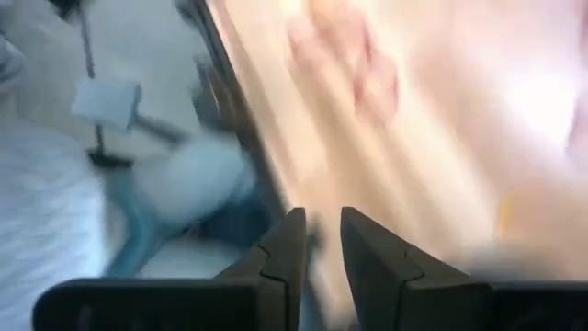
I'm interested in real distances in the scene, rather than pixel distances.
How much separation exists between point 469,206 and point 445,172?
28mm

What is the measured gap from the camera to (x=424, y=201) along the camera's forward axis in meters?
0.218

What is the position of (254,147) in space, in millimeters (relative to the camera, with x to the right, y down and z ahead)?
(-41, -20, 300)

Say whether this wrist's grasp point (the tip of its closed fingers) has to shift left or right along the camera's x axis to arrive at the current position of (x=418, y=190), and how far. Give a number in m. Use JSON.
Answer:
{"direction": "right", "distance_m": 0.080}

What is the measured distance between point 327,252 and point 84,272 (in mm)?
208

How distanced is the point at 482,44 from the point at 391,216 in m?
0.144

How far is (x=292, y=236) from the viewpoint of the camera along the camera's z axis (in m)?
0.080

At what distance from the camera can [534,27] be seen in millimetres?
206

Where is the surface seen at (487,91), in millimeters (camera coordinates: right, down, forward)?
(137, -55, 212)

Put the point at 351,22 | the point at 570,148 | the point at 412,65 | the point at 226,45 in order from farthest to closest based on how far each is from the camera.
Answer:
the point at 226,45, the point at 351,22, the point at 412,65, the point at 570,148

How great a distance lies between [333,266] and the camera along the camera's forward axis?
0.242 meters

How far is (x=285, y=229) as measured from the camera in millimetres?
85

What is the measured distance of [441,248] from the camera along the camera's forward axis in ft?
0.682

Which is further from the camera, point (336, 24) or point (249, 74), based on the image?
point (249, 74)

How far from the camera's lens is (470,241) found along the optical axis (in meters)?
0.200

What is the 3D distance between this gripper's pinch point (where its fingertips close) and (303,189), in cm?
15.7

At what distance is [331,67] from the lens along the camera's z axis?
0.275m

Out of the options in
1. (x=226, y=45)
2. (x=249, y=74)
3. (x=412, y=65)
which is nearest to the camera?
(x=412, y=65)

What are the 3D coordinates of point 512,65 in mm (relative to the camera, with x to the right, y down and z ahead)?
(151, -71, 207)

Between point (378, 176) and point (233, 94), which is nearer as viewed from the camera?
point (378, 176)

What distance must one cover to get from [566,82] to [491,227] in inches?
4.15

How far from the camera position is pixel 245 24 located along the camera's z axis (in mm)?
338

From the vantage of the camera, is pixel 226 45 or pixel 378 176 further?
pixel 226 45

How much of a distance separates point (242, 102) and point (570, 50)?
26.7cm

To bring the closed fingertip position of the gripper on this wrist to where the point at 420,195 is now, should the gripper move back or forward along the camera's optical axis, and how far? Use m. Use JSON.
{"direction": "forward", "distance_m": 0.112}

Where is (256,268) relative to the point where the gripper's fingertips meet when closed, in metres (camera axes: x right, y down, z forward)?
(-0.019, 0.003, -0.046)

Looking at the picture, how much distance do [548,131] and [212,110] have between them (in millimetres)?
247
